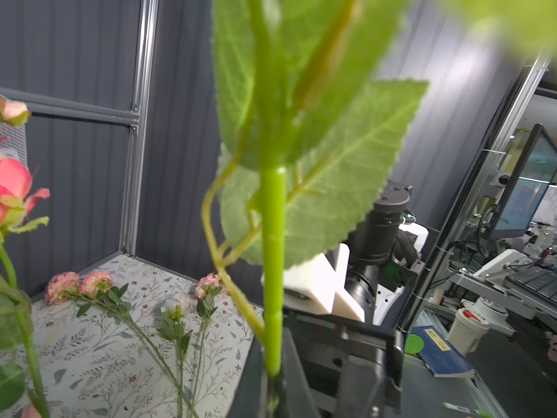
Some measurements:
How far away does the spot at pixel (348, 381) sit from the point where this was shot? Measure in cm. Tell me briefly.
Roughly 14.0 cm.
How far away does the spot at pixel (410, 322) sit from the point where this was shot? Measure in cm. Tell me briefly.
Roughly 75.4 cm.
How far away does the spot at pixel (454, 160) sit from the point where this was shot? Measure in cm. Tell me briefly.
Roughly 65.5 cm.
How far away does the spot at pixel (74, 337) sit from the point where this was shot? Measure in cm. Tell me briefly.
Roughly 52.1 cm.
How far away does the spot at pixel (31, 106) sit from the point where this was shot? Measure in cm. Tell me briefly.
Roughly 46.9 cm.
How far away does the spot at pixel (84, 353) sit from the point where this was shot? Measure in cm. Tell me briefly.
Roughly 49.7 cm.
